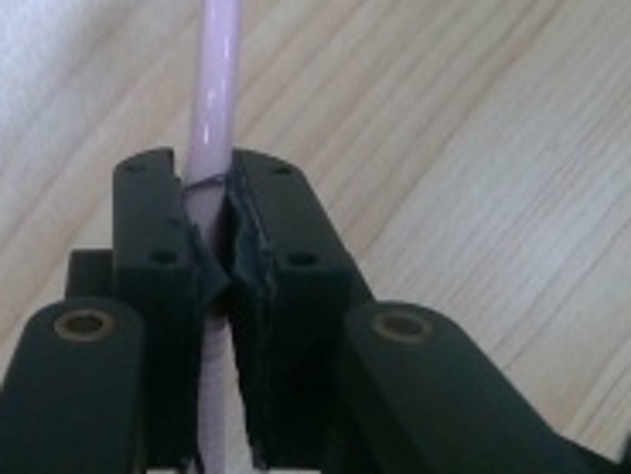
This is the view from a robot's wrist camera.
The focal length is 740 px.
closer one (the surface at (151, 63), the surface at (35, 441)) ... The surface at (35, 441).
Euclidean distance the surface at (417, 455) to the surface at (35, 441) ... 32 millimetres.
range to the surface at (363, 438) ... 79 millimetres.
